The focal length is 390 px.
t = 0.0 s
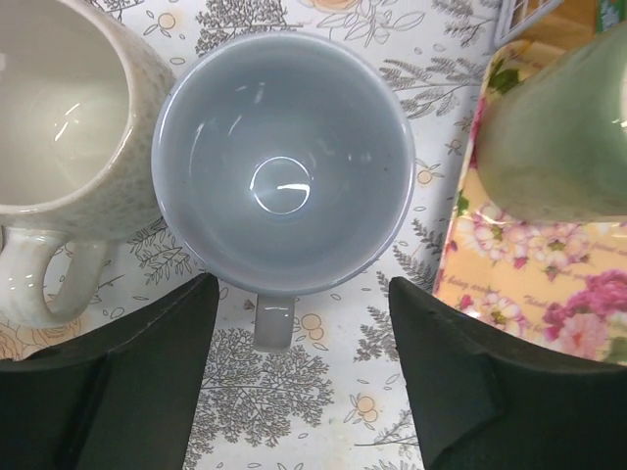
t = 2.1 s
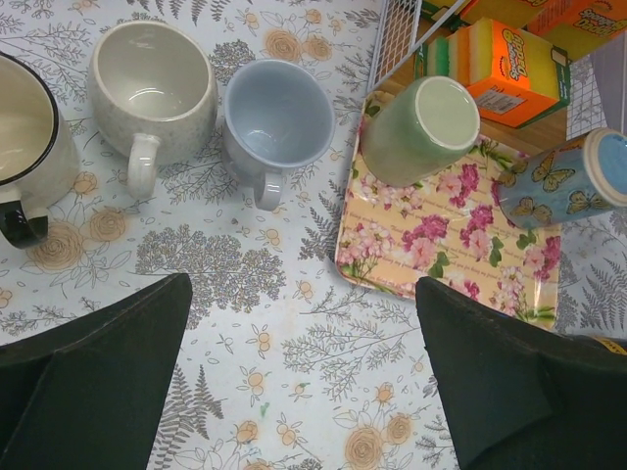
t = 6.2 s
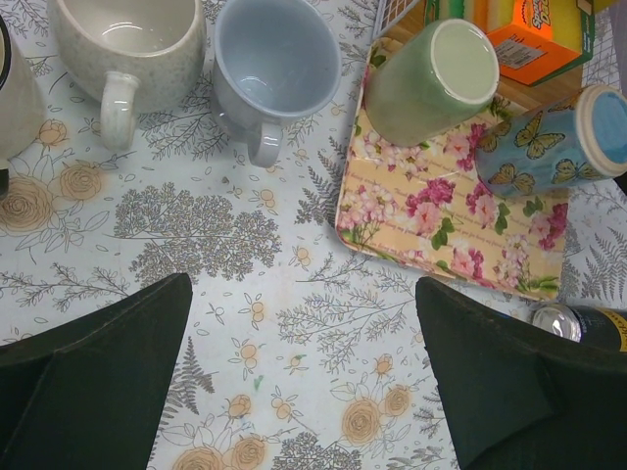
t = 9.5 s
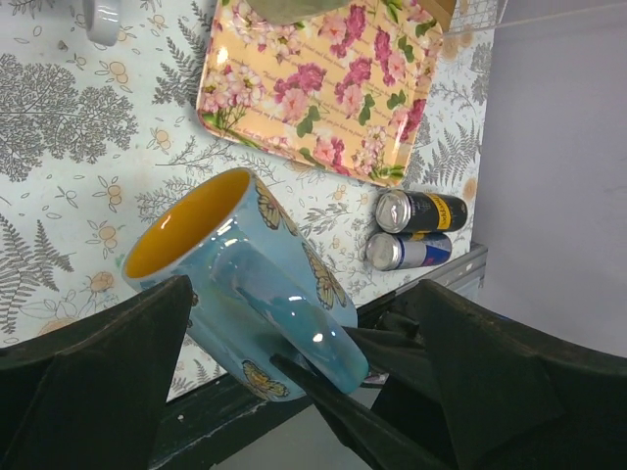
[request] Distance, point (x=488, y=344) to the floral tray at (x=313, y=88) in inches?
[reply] Point (x=488, y=344) and the floral tray at (x=313, y=88) are 14.4 inches apart.
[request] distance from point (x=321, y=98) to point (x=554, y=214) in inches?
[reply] Point (x=321, y=98) and point (x=554, y=214) are 17.9 inches apart.
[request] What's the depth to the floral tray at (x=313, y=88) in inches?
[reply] The floral tray at (x=313, y=88) is at a depth of 15.9 inches.
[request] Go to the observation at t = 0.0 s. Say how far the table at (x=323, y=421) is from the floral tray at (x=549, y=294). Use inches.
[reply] The estimated distance from the floral tray at (x=549, y=294) to the table at (x=323, y=421) is 6.1 inches.
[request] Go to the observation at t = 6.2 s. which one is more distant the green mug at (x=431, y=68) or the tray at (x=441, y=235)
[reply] Between the green mug at (x=431, y=68) and the tray at (x=441, y=235), the one lying at greater depth is the tray.
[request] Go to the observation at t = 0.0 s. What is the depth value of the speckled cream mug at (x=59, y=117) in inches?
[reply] Along the camera's viewing axis, the speckled cream mug at (x=59, y=117) is 8.2 inches out.
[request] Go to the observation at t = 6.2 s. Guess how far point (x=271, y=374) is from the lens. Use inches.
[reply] From the lens, point (x=271, y=374) is about 12.7 inches away.
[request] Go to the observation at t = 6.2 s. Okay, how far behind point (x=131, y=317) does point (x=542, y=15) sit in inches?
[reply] Point (x=542, y=15) is farther from the camera than point (x=131, y=317) by 10.2 inches.
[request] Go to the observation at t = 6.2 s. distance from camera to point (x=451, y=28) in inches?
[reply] The camera sees point (x=451, y=28) at a depth of 11.9 inches.
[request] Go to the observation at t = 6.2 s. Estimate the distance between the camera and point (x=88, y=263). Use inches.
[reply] Along the camera's viewing axis, point (x=88, y=263) is 10.9 inches out.
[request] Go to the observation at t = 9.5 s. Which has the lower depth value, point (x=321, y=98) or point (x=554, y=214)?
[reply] Out of point (x=321, y=98) and point (x=554, y=214), closest to the camera is point (x=321, y=98).
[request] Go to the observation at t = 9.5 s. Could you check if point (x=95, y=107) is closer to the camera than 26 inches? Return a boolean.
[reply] true
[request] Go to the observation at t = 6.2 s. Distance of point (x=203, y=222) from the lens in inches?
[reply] From where the picture was taken, point (x=203, y=222) is about 12.2 inches away.
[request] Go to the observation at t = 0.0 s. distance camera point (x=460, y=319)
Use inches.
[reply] Judging by eye, point (x=460, y=319) is 3.9 inches from the camera.
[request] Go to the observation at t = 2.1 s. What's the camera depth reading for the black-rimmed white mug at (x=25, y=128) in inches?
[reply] The picture puts the black-rimmed white mug at (x=25, y=128) at a depth of 11.9 inches.
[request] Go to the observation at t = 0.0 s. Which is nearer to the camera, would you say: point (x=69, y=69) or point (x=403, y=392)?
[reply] Point (x=69, y=69) and point (x=403, y=392) differ in depth, and the closer of them is point (x=69, y=69).
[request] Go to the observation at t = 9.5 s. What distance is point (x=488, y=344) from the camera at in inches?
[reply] The depth of point (x=488, y=344) is 3.4 inches.
